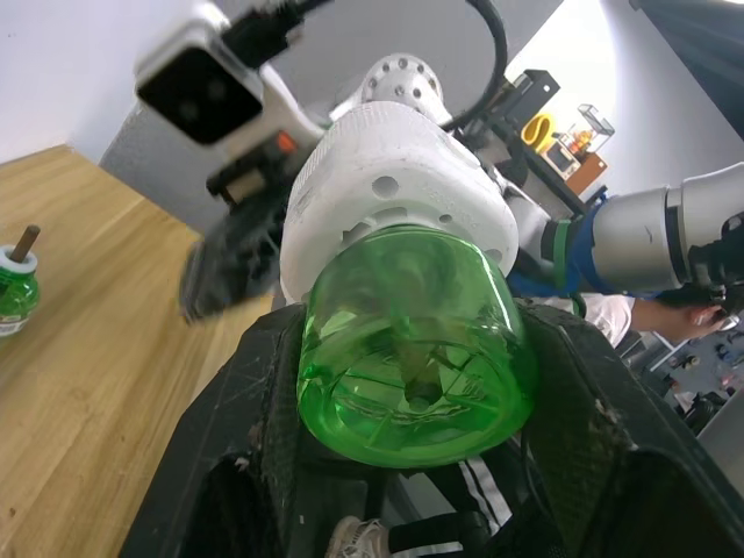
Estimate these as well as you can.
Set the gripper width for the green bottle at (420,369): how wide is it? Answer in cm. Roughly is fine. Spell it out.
Four centimetres

